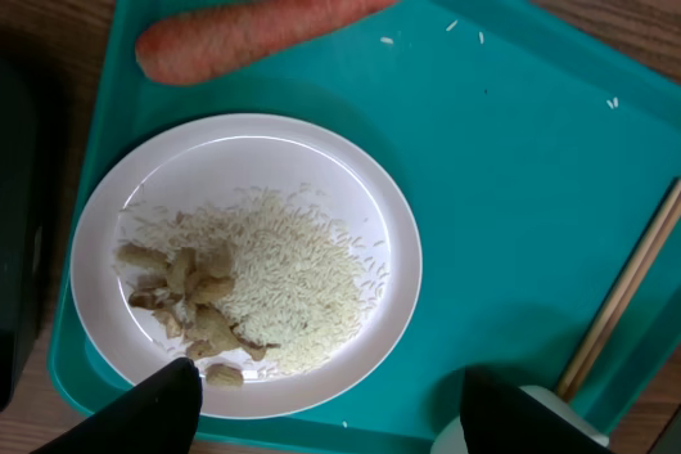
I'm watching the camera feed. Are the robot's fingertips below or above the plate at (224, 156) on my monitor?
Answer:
Below
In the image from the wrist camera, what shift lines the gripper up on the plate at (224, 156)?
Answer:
2.2 inches to the left, 0.5 inches up
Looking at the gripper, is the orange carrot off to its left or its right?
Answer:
Left
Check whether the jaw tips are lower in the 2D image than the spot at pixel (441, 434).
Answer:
No
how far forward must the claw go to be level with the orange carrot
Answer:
4.6 inches
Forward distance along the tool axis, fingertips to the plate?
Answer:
5.4 inches
